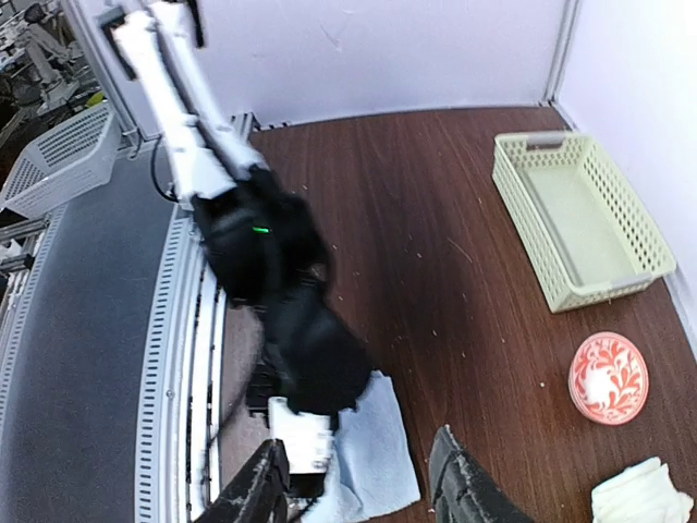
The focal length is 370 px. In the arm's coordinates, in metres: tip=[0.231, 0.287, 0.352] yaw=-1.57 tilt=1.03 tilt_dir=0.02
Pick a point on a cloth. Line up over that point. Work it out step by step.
Cloth: at (371, 476)
Spot straight below the gripper: (370, 480)
Offset right in the image ~ 0.002 m
Offset up in the image ~ 0.004 m
Image right, in the arm's axes = (cos(yaw), sin(yaw)) = (cos(-1.57), sin(-1.57)) = (0.001, -1.000)
Image up, in the arm's axes = (-sin(yaw), cos(yaw)) = (1.000, 0.001)
Move = offset right * image right + offset up * image up = 0.002 * (0.001, -1.000) + 0.004 * (1.000, 0.001) = (0.004, -0.002) m
Target = tip + move = (0.231, 0.287) + (0.004, -0.002) = (0.235, 0.285) m
Length of the move = sqrt(0.004**2 + (-0.002)**2) = 0.004 m
Lined up already (within 0.02 m)? 0.004 < 0.02, so yes
